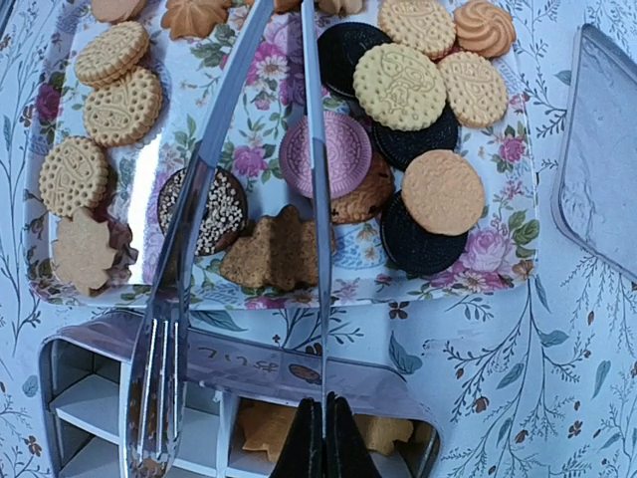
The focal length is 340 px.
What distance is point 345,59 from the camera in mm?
155

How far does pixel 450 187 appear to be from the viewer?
0.152m

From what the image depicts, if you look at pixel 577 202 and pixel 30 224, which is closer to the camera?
pixel 30 224

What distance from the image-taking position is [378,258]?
0.171 meters

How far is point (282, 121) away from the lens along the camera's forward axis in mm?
166

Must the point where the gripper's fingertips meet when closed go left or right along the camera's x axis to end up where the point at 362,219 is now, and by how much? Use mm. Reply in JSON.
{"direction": "right", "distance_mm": 19}

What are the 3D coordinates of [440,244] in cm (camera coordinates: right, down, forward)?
(5.9, 0.4, 15.9)

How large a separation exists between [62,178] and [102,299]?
0.071m

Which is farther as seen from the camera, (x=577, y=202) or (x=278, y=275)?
(x=577, y=202)

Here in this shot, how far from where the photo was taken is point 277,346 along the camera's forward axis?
169mm

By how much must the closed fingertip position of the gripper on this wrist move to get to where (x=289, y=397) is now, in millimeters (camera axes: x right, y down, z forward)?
(-13, 7, 21)

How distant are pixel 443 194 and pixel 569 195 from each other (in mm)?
109

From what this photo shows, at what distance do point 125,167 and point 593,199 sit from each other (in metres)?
0.298

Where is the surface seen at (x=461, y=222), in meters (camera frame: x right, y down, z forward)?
(0.067, -0.007, 0.152)

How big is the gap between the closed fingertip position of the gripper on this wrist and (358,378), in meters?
0.063

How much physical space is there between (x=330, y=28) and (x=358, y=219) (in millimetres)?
103

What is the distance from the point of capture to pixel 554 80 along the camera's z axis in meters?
0.185

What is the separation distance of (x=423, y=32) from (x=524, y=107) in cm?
7.3

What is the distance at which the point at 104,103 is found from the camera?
15.0 cm

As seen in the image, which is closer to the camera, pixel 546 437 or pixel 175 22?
pixel 175 22

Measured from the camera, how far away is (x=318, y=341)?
0.560 ft

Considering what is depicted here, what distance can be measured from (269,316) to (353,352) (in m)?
0.048

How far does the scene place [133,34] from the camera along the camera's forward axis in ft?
0.480

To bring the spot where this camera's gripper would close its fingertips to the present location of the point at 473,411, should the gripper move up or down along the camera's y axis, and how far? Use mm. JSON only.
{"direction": "down", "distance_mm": 56}

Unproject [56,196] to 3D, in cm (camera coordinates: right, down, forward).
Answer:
(-14.6, -2.2, 14.8)
